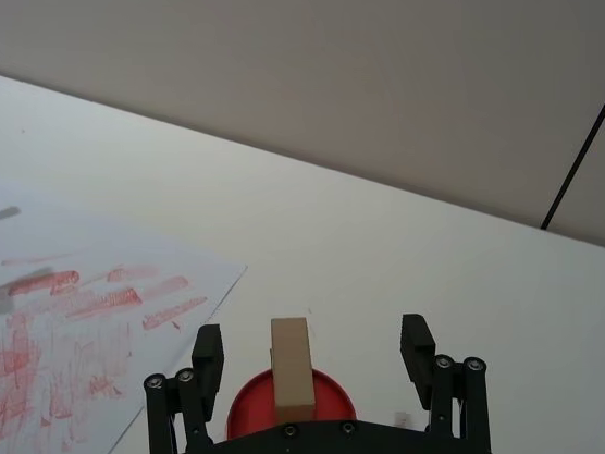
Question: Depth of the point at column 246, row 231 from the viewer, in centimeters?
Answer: around 34.3 centimeters

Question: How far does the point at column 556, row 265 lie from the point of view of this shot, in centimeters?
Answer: around 32.9 centimeters

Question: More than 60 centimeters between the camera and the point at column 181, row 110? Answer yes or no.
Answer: no

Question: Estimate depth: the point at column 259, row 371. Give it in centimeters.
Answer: around 25.3 centimeters

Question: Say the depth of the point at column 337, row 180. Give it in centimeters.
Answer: around 39.8 centimeters

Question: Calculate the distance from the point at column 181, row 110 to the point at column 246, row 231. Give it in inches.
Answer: around 7.3 inches

